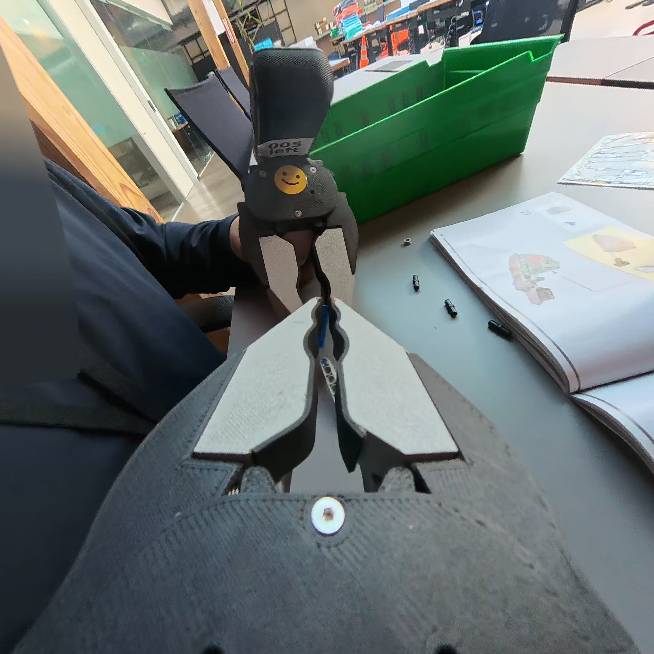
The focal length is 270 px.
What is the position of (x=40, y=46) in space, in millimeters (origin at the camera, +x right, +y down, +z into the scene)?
(-2873, -2812, 2750)

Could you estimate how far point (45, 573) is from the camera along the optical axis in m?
0.138

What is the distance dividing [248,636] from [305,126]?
222 millimetres

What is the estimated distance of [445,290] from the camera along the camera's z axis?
0.787 feet

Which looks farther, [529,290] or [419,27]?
[419,27]

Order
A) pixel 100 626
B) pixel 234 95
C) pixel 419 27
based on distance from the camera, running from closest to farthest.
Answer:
pixel 100 626 → pixel 234 95 → pixel 419 27

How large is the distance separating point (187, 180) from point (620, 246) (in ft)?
17.444

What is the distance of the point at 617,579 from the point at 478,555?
0.420 feet

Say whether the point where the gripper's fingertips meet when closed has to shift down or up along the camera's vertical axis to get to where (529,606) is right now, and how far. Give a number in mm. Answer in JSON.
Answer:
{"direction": "down", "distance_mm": 55}

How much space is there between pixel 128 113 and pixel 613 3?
612.8 centimetres

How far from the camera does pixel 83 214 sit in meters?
0.263

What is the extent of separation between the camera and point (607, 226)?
0.225 metres

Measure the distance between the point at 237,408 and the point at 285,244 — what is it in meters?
0.163

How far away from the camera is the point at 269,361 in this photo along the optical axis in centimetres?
9.2

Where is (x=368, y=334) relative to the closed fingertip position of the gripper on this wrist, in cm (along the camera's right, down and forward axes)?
(1.6, 1.7, -4.7)

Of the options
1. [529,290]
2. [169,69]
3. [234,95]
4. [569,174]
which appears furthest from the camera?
[169,69]

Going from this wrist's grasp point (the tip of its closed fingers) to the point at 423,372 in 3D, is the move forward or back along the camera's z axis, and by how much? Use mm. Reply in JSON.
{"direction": "back", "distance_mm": 65}

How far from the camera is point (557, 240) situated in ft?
0.757

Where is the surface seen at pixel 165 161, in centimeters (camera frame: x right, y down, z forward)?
(-228.5, -233.3, 388.0)

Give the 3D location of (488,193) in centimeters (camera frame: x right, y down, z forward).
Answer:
(18.6, -15.3, 31.5)

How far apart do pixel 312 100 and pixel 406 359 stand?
0.512ft

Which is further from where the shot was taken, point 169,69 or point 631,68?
point 169,69

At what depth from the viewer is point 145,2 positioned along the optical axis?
14.360 ft

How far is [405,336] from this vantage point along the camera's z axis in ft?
0.725

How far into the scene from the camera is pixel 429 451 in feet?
0.213

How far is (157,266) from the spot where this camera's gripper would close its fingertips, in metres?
0.315

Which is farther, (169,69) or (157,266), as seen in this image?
(169,69)
